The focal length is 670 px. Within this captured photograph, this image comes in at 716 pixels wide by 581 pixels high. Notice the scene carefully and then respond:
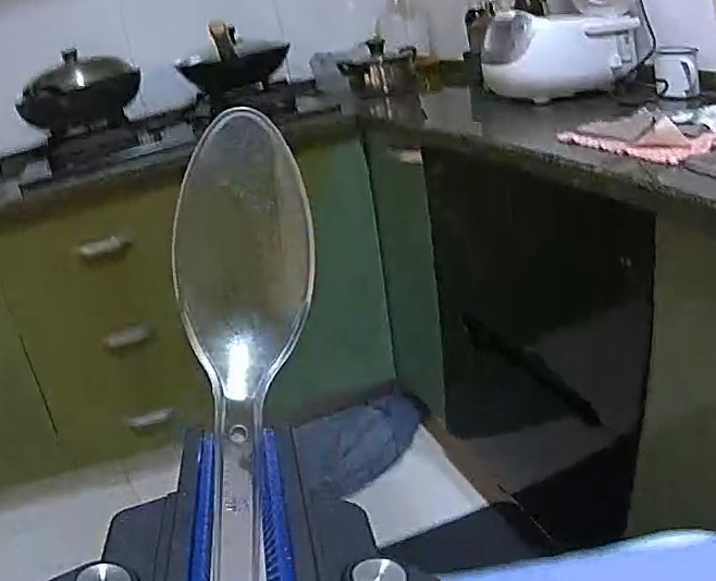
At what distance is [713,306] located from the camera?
0.692 meters

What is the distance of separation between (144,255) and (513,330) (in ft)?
2.636

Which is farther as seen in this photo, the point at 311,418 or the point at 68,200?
the point at 311,418

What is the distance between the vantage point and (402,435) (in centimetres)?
170.7

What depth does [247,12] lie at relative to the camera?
187.0 cm

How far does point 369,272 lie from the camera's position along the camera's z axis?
1664mm

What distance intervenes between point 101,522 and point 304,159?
1002 mm

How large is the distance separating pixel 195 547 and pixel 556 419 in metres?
1.089

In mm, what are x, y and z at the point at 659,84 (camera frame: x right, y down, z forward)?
(614, -396, 1193)

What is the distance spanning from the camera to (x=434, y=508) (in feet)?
4.787

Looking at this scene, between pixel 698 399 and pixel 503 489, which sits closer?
pixel 698 399

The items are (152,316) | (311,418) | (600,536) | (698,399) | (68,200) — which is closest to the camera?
(698,399)

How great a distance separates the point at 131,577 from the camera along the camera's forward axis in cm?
7.5

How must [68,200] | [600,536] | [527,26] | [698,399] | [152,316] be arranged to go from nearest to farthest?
[698,399], [600,536], [527,26], [68,200], [152,316]

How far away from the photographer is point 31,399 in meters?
1.438

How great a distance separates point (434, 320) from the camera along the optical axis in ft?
4.813

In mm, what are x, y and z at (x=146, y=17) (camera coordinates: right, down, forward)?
(-587, -795, 1757)

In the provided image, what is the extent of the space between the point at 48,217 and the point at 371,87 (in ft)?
2.902

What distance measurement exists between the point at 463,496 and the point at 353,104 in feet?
3.133

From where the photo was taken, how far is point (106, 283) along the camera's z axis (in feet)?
4.639

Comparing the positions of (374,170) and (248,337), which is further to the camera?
(374,170)

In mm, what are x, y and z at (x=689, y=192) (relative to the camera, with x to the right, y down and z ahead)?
(375, -106, 680)

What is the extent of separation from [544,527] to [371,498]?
1.465ft
